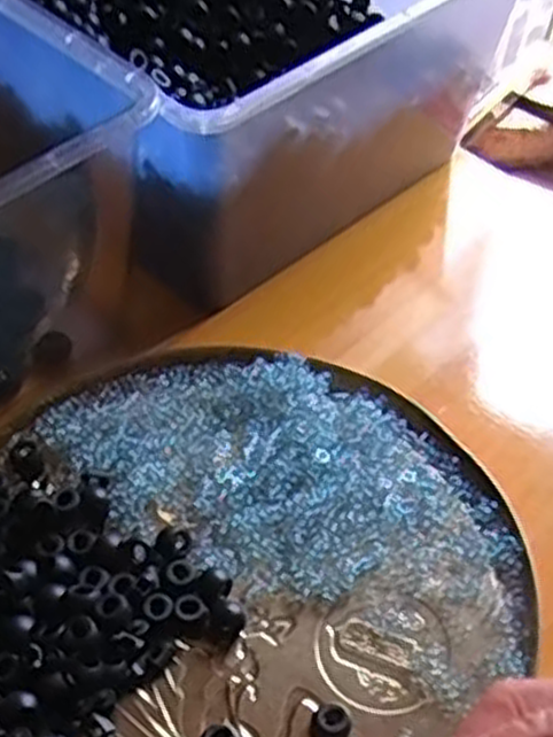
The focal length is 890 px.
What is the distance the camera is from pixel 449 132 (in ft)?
2.192

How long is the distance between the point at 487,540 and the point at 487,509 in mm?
18

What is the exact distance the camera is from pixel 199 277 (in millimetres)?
539

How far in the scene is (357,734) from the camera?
37.6cm

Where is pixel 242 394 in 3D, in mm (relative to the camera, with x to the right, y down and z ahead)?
(-19, 16, 496)

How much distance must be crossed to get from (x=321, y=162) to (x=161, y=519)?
0.235 m

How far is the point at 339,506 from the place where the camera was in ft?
1.480

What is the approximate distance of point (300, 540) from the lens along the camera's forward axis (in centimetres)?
43.9

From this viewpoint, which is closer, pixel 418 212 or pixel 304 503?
pixel 304 503

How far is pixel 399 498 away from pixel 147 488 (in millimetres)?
131

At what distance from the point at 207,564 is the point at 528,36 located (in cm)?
125.3

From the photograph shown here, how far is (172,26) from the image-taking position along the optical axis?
0.667m

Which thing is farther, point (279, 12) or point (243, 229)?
point (279, 12)

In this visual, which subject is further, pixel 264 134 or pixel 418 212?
pixel 418 212

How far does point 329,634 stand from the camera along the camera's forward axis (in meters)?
0.412

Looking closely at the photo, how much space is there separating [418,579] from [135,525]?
144 mm

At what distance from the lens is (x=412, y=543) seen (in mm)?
442

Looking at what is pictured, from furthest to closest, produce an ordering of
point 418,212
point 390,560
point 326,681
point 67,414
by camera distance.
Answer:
point 418,212
point 67,414
point 390,560
point 326,681

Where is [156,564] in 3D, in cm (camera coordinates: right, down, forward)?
(-5.8, 9.5, 41.9)

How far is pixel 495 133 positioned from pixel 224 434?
121.4 cm

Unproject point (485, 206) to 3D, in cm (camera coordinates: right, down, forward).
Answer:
(38.6, -28.6, 173.8)

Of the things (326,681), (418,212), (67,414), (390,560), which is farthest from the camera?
(418,212)

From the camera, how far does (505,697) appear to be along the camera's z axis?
291mm
